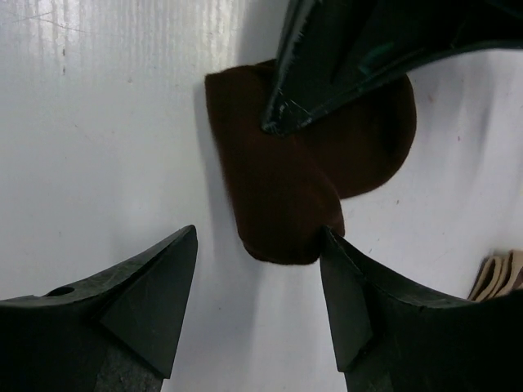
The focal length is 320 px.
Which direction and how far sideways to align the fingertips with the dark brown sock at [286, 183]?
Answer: 14 millimetres to the right.
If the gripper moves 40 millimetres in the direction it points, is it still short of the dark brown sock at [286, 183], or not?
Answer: No.
